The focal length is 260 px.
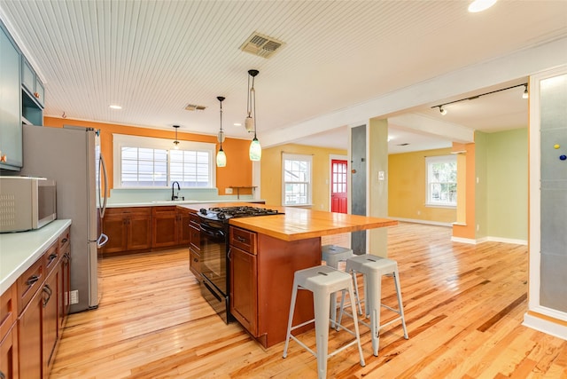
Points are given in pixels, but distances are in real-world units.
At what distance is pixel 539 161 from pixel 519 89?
5.24ft

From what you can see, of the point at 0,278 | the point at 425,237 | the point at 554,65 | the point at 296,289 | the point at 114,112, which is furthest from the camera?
the point at 425,237

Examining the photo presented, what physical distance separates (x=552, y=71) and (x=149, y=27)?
10.7 ft

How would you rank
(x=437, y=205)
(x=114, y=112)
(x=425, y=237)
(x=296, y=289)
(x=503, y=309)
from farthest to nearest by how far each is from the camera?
(x=437, y=205) > (x=425, y=237) > (x=114, y=112) > (x=503, y=309) > (x=296, y=289)

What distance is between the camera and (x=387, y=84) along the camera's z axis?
318 centimetres

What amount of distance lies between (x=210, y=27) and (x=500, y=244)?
6.46 metres

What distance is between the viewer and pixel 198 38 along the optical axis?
86.7 inches

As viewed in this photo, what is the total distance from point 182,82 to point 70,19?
1.27 metres

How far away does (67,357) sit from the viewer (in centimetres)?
184

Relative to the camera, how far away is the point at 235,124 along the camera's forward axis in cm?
517

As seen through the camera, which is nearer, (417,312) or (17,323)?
(17,323)

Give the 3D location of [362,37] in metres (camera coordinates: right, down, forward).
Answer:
(0.66, -1.26, 2.20)

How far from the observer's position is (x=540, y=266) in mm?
2221

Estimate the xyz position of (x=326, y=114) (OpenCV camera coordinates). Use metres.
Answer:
(0.74, -1.27, 4.52)

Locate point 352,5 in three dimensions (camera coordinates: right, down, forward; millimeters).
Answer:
(472, -1260, 1817)

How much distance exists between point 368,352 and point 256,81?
2870 mm

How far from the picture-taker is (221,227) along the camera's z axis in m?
2.31

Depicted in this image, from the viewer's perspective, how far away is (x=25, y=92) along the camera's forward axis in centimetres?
240

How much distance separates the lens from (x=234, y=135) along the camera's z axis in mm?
6141

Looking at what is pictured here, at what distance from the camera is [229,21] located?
199 centimetres

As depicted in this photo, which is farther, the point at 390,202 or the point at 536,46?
the point at 390,202

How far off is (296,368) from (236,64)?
266 cm

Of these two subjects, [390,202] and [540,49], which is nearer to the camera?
[540,49]
